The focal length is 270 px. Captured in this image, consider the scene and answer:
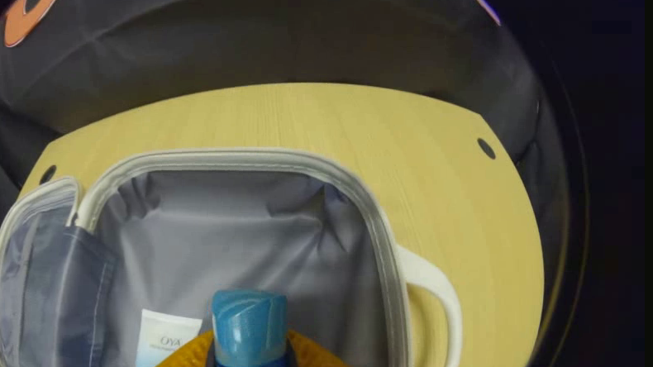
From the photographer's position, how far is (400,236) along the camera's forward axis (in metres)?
0.247

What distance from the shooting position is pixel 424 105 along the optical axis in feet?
1.430

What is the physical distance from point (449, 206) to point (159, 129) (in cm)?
40.5

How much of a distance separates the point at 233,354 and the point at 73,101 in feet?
2.075

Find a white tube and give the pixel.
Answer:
(164, 341)

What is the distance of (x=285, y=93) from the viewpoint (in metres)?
0.429

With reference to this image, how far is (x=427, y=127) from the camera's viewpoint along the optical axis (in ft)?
1.255

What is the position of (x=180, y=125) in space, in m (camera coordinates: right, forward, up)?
(-0.207, 0.359, 0.109)

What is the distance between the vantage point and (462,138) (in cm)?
38.3

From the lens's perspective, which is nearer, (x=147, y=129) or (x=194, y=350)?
(x=194, y=350)

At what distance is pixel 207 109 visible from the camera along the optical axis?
39.2cm

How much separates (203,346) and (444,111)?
0.494m

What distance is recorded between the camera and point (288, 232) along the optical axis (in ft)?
0.743

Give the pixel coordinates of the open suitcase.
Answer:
[231, 159]

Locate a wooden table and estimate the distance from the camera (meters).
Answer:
(462, 196), 0.294 meters

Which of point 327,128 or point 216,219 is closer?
point 216,219

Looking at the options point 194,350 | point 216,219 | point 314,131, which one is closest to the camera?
point 194,350

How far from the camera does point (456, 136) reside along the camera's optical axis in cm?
38.2

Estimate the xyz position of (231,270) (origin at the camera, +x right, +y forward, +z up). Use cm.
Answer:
(-7.6, 20.0, -7.9)

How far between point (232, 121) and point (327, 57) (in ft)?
0.766
